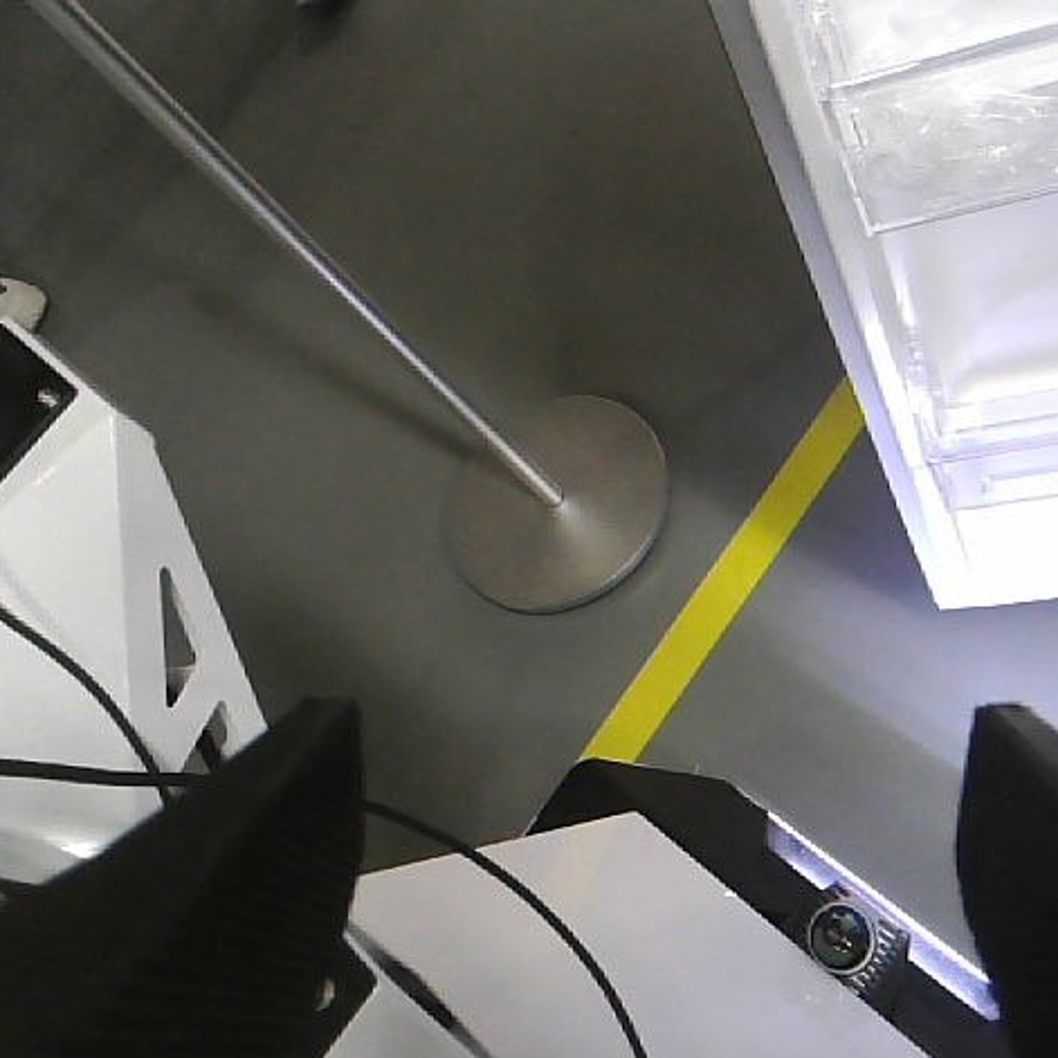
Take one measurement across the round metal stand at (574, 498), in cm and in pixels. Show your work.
Real size ≈ 28.7 cm
Endpoints: (468, 578), (657, 438)
Apparent size = √((657 - 468)² + (578 - 438)²) = 235 px
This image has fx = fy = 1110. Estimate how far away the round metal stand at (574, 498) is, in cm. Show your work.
Distance = focal length × real size / apparent size = 1110 × 28.7 / 235 = 135.6 cm
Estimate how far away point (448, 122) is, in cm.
180.0
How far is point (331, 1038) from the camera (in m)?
0.401
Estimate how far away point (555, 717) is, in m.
1.219
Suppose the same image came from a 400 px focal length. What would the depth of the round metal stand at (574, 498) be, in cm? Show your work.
Distance = focal length × real size / apparent size = 400 × 28.7 / 235 = 48.9 cm
